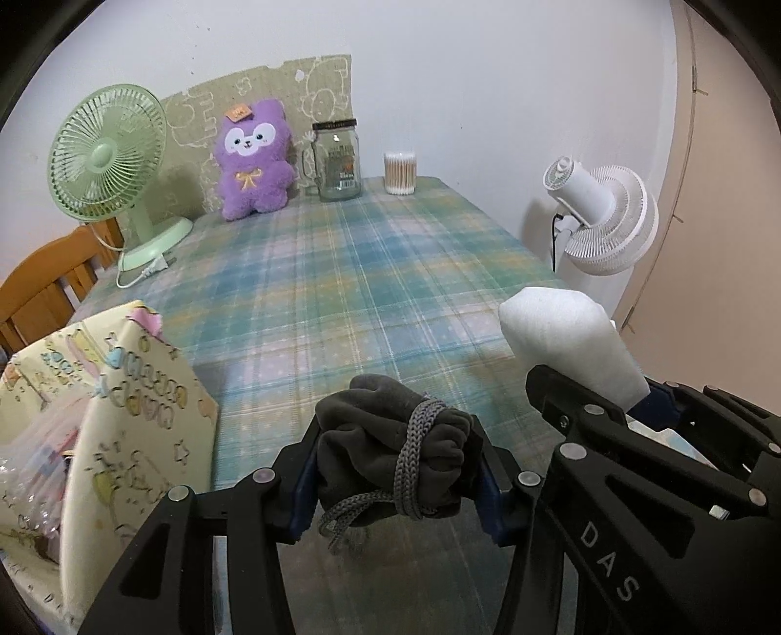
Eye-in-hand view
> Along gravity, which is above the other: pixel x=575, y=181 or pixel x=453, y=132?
Pixel x=453, y=132.
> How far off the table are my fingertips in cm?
4.5 cm.
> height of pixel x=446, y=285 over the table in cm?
0.0 cm.
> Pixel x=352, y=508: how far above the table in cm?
6.3 cm.
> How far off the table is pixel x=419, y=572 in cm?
0.0 cm.
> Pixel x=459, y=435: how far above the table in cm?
7.8 cm.
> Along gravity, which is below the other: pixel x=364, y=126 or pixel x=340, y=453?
Pixel x=340, y=453.
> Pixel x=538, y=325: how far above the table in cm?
8.7 cm.
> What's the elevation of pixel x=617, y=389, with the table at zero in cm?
8.4 cm.
